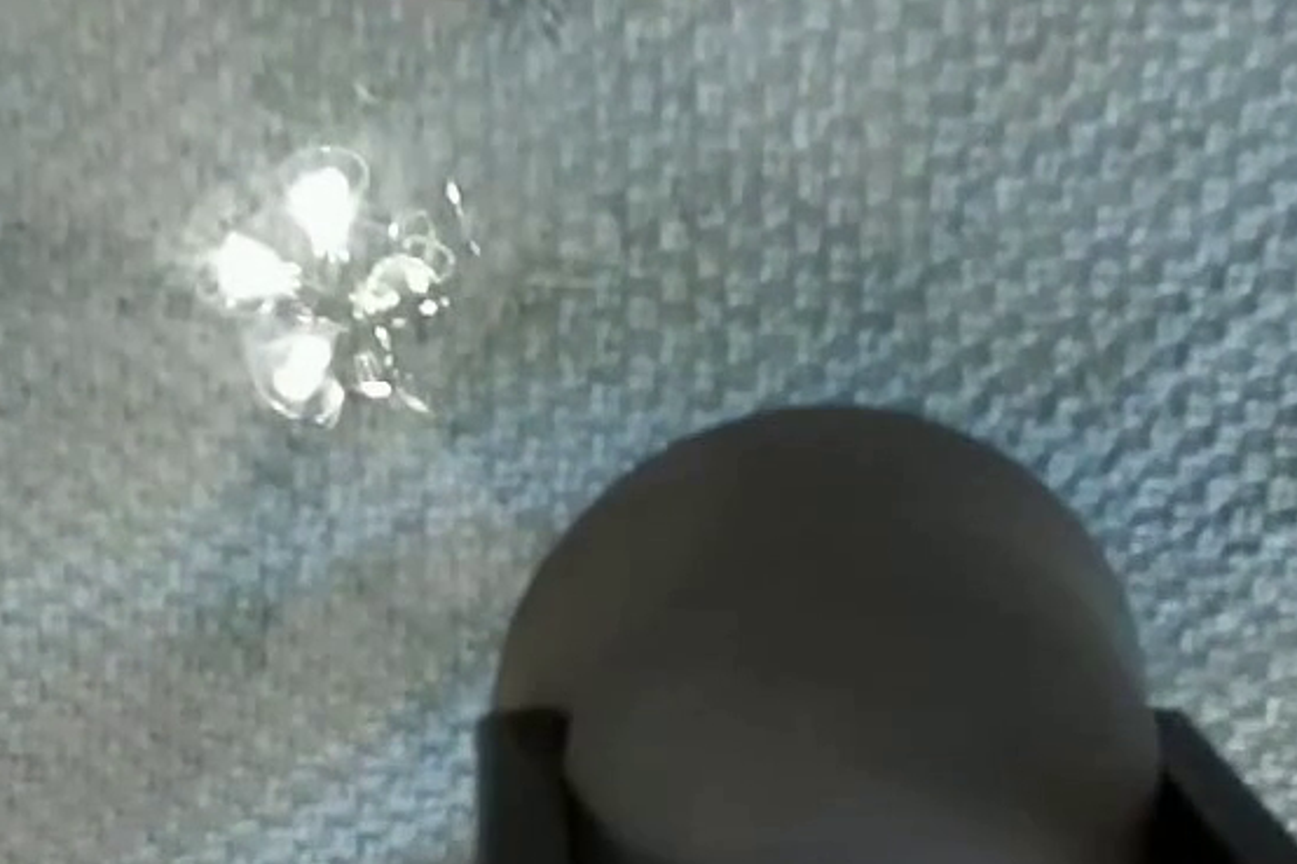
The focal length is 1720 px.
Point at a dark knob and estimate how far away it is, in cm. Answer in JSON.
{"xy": [834, 724], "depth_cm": 14.6}
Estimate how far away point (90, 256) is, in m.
0.184
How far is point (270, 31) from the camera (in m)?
0.179
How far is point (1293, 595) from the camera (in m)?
0.196
